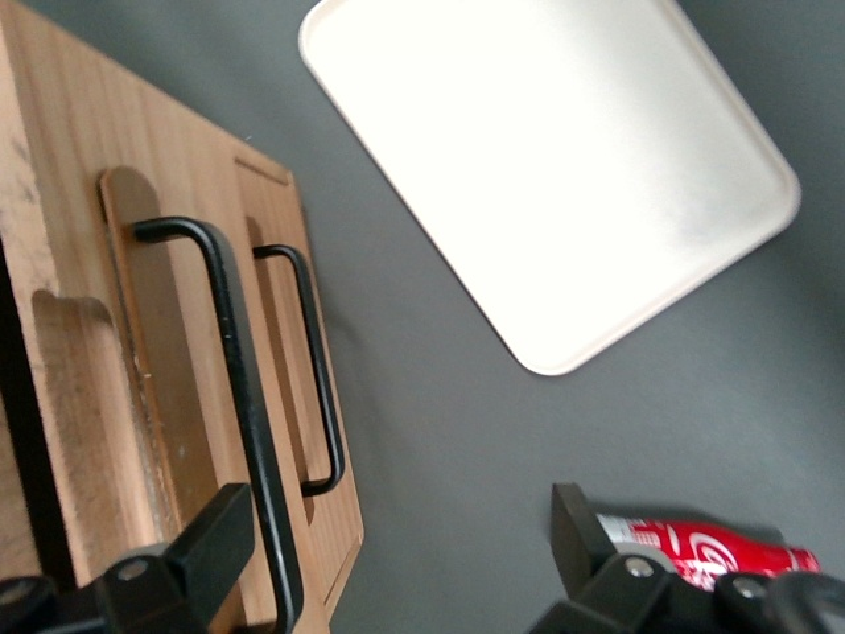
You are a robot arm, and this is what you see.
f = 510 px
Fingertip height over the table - 31.1 cm
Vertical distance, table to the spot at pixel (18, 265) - 30.9 cm
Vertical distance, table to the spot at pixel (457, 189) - 0.0 cm
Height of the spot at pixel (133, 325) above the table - 27.9 cm
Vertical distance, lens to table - 45.9 cm
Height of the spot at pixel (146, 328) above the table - 27.3 cm
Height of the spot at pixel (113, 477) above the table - 30.3 cm
